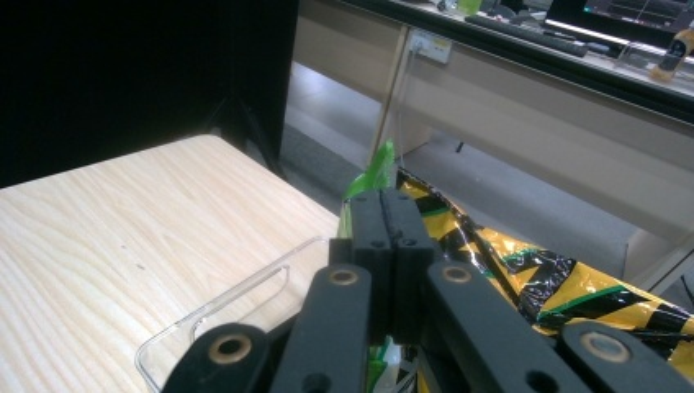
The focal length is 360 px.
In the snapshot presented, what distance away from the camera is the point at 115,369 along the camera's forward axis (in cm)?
25.7

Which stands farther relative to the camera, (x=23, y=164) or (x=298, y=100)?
(x=298, y=100)

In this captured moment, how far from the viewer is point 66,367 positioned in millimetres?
253

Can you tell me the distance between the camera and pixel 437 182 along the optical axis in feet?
5.933

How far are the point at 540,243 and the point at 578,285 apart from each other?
5.271 feet

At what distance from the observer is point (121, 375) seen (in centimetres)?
25.5

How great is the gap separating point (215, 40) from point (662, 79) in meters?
1.448

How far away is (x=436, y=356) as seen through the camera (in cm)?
7.3

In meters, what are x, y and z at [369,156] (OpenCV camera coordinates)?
(0.114, -0.207, 1.824)

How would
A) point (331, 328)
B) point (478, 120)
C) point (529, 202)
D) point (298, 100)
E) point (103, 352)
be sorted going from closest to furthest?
point (331, 328) < point (103, 352) < point (478, 120) < point (529, 202) < point (298, 100)

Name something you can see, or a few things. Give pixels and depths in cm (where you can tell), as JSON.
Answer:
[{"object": "green packet", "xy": [374, 176]}, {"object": "yellow-and-black packet", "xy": [531, 262], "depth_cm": 17.1}]

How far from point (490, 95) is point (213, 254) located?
1.247m

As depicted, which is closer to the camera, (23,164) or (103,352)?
(103,352)

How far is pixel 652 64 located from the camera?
115.9cm

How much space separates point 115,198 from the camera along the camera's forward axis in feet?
1.300

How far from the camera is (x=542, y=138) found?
1271 mm

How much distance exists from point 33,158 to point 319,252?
1094mm

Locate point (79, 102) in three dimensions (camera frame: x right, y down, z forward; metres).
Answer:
(-0.786, -0.279, 1.039)
